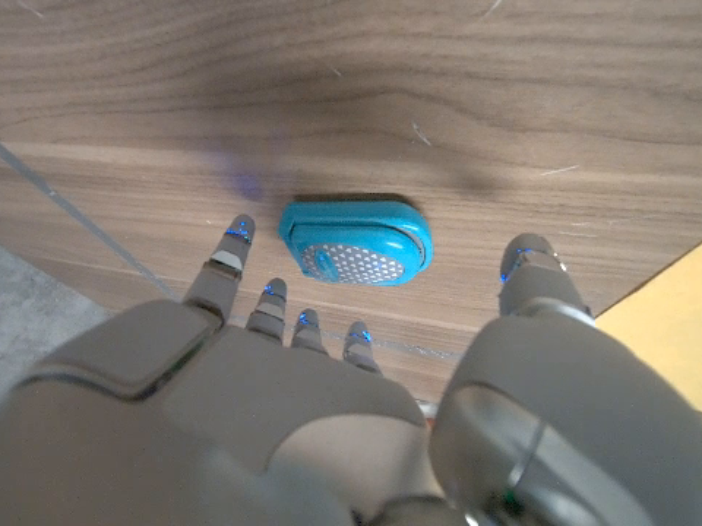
camera range to the spot at pixel (465, 298) (inches) ... 9.9
the spot at pixel (465, 287) or the spot at pixel (509, 91) farther away ... spot at pixel (465, 287)
3D dist the spot at pixel (465, 298) to the spot at pixel (398, 326) (inches) ... 3.5
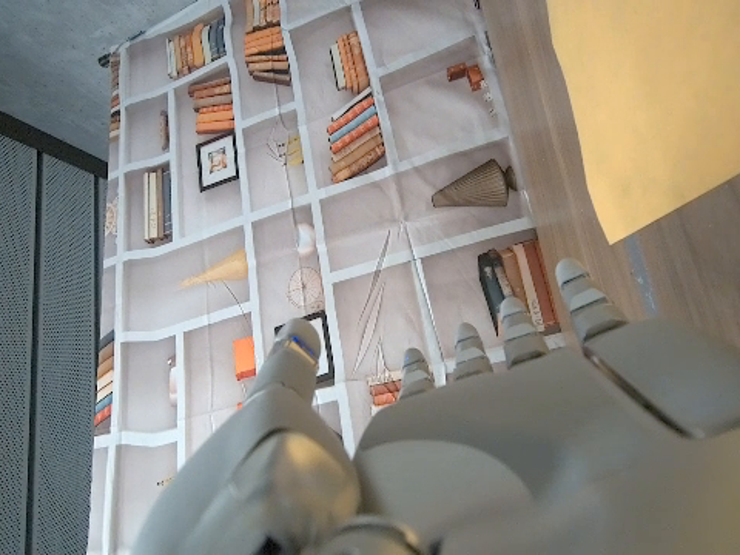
camera range to the sheet seen at (711, 93) (inches) ... 5.7
3D dist the bookshelf backdrop seen at (309, 184) to the sheet seen at (711, 93) (inches) ... 21.9
